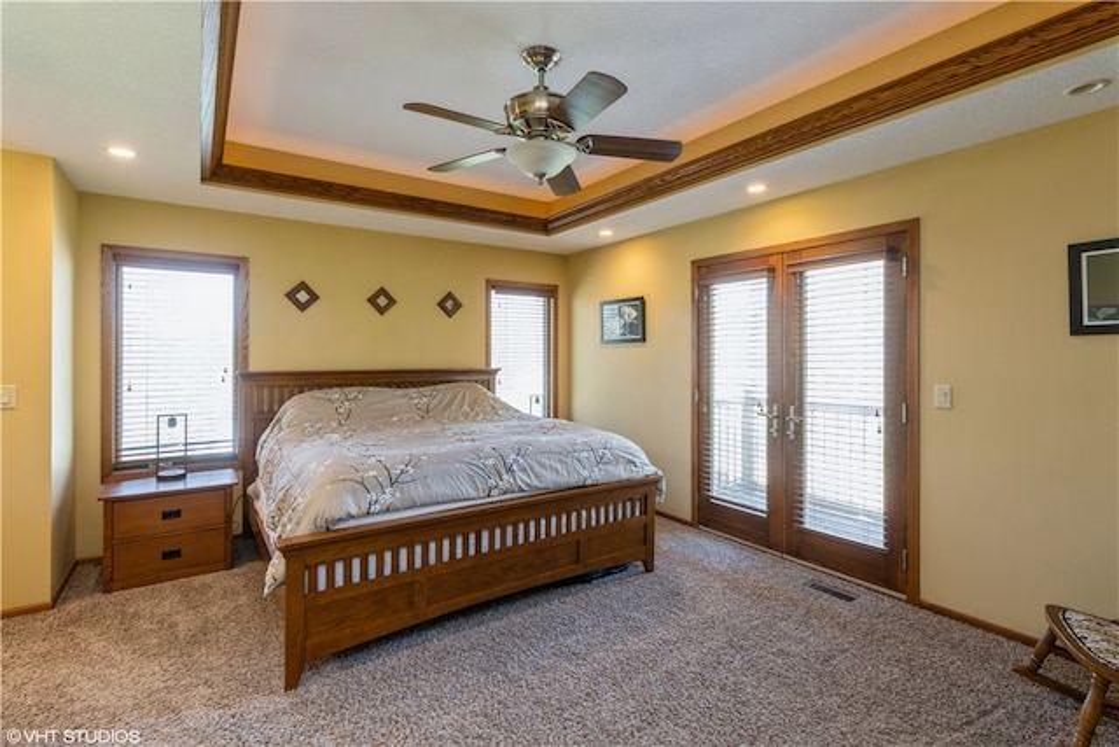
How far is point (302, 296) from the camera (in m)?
4.477
